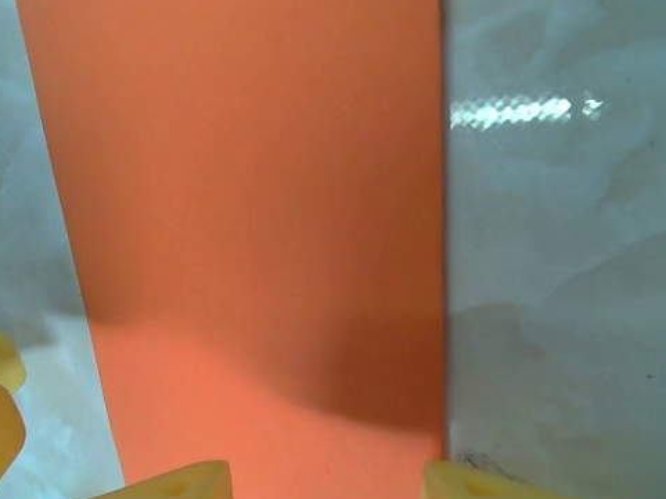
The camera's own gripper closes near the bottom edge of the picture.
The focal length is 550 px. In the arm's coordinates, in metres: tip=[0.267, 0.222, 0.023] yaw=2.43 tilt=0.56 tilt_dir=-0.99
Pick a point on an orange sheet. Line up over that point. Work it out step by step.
Orange sheet: pixel (238, 93)
Where the gripper would land: (370, 438)
Error right in the picture ≈ -0.027 m
Error up in the picture ≈ 0.064 m
Picture right, in the arm's axes = (cos(yaw), sin(yaw)) = (cos(2.43), sin(2.43)) = (-0.757, 0.653)
Picture up, in the arm's axes = (-sin(yaw), cos(yaw)) = (-0.653, -0.757)
Move = error right × picture right + error up × picture up = -0.027 × (-0.757, 0.653) + 0.064 × (-0.653, -0.757) = (-0.021, -0.066) m
Target = tip + move = (0.267, 0.222) + (-0.021, -0.066) = (0.246, 0.156) m
Length of the move = √((-0.021)² + (-0.066)²) = 0.069 m
Lined up already (within 0.02 m)? 0.069 ≥ 0.02, so no
